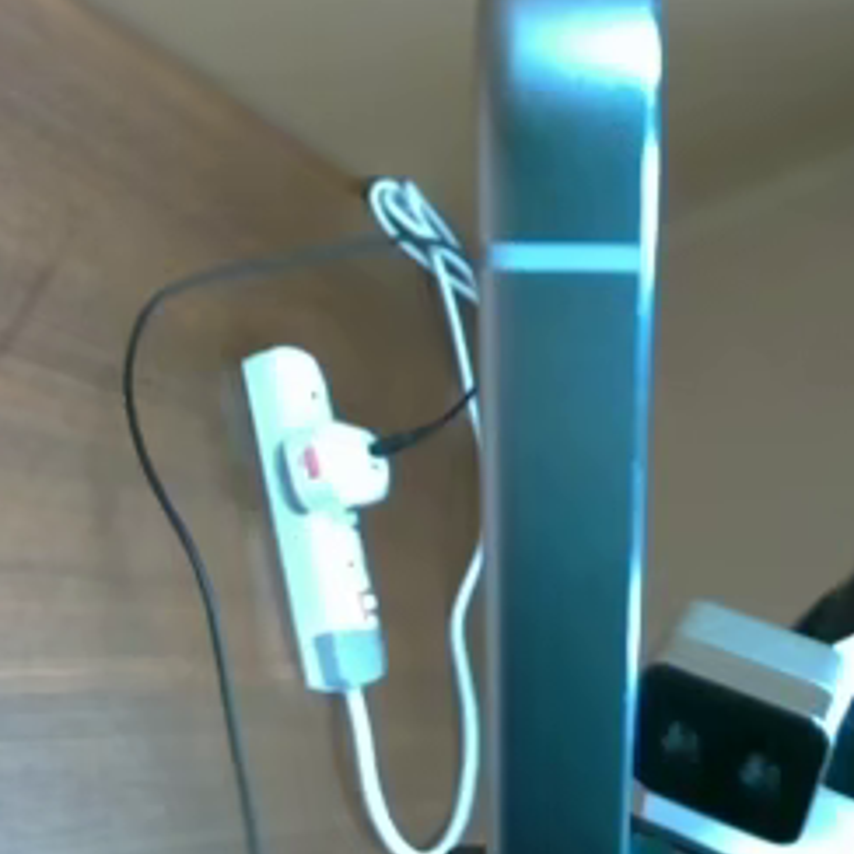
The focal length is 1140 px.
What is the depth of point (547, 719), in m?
0.066
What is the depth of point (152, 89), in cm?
66.5
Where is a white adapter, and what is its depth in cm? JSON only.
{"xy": [327, 477], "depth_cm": 63.0}
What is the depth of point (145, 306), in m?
0.597
